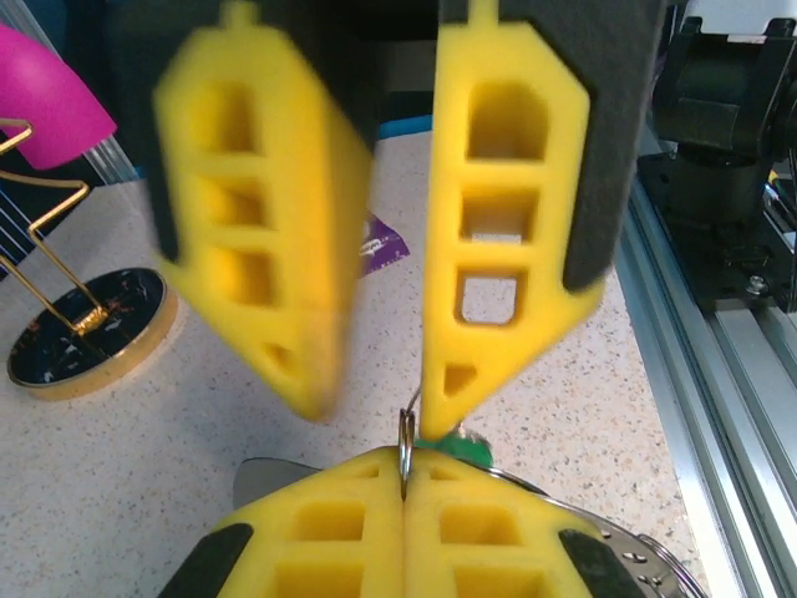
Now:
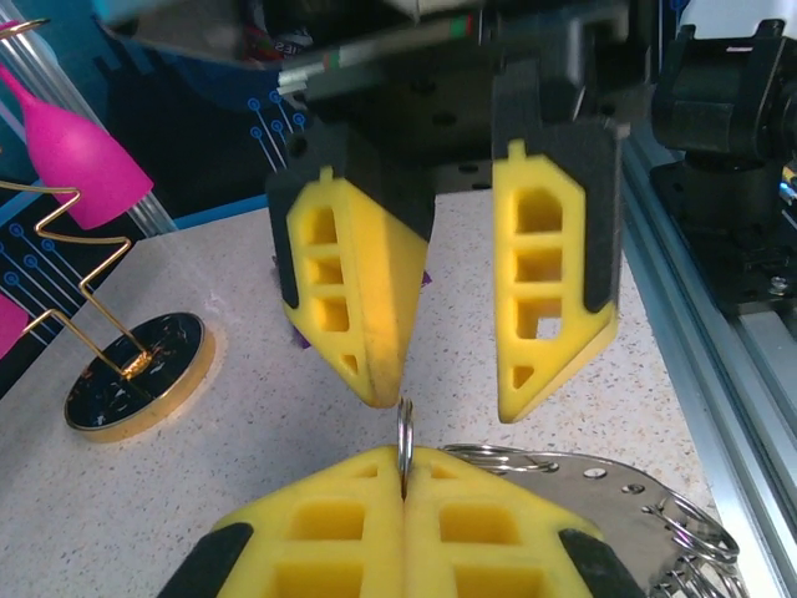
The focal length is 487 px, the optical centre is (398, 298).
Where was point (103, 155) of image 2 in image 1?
[59, 87]
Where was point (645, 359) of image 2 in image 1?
[622, 348]
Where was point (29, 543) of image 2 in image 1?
out of view
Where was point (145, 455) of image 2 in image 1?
[96, 416]
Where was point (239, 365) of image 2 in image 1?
[203, 327]
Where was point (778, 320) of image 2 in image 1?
[753, 319]
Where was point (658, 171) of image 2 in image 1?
[644, 161]
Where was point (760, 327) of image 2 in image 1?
[735, 324]
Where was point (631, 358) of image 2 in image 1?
[609, 346]
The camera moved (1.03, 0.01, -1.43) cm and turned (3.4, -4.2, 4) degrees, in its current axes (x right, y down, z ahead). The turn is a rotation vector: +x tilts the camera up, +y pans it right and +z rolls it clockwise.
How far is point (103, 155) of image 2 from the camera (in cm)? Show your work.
In image 1: (59, 87)
Lens distortion: small
Corrected for the turn = (59, 87) rotated by (-3.4, 4.2, -4) degrees = (104, 150)
Disparity in y = 150 - 155 = -5 px, too small to triangulate
Estimated depth ≈ 45.0 cm
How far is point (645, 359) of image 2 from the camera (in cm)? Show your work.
In image 1: (622, 348)
Lens distortion: small
Corrected for the turn = (622, 348) rotated by (-3.4, 4.2, -4) degrees = (673, 362)
Disparity in x = 673 - 645 = 28 px
Pixels from centre = 673 - 398 = 275 px
Depth = (focal length * move right - pixels from centre * move ahead) / disparity = (487 * 1.03 - 275 * (-1.43)) / 28 = (501.61 - (-393.25)) / 28 = 894.86 / 28 = 32.0 cm
